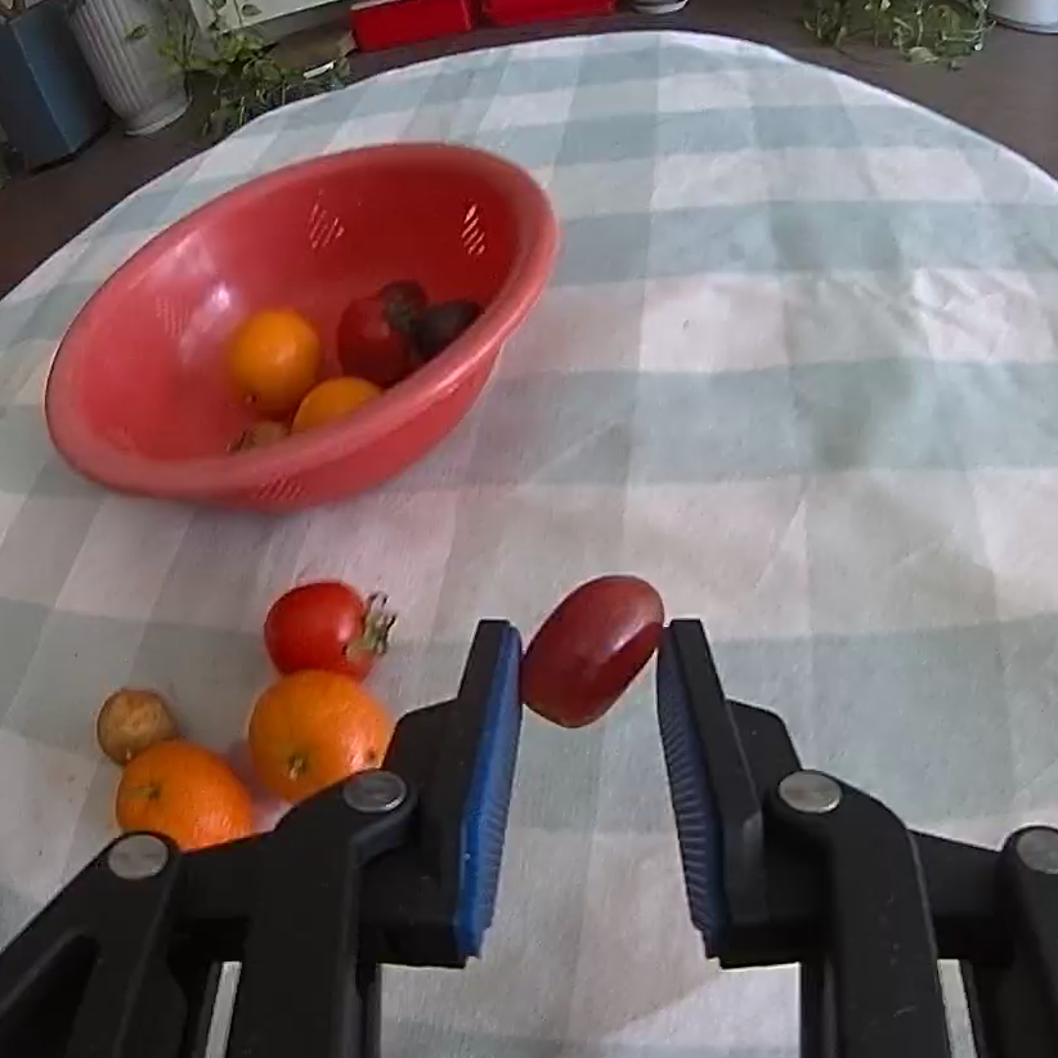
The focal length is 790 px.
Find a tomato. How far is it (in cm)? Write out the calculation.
Location: (592, 645)
Opposite edges: (538, 712), (644, 581)
Apparent span = √((644 - 538)² + (712 - 581)²) = 169 px
Actual span ≈ 2.7 cm
Distance from the camera = focal length · actual span / apparent span = 790 · 2.7 / 169 = 12.6 cm
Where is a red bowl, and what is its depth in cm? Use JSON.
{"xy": [142, 407], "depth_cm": 27.2}
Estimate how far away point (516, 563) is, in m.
0.232
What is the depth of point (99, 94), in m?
2.046
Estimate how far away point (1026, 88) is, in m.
1.377
